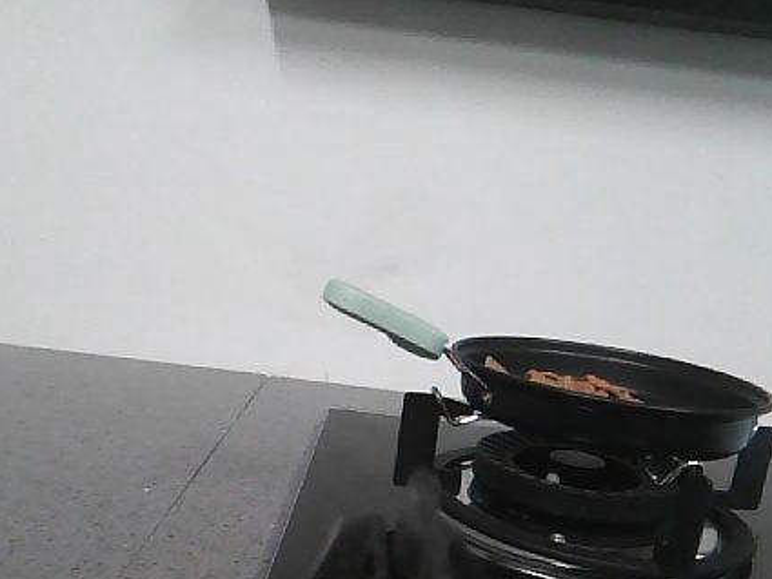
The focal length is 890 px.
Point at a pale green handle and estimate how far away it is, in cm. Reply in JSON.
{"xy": [384, 316], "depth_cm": 41.0}
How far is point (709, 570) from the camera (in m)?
0.427
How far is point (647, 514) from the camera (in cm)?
43.4
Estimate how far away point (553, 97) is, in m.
0.701
